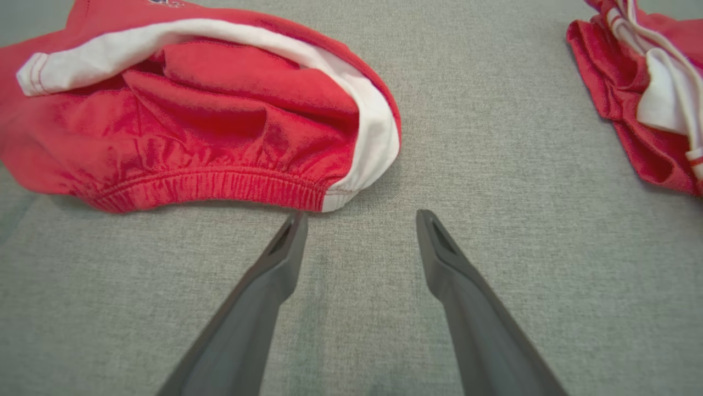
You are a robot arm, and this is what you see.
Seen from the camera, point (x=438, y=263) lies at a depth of 8.0 centimeters.
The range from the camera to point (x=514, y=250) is 12.9 centimeters.
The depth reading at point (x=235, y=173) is 13.3 centimeters.
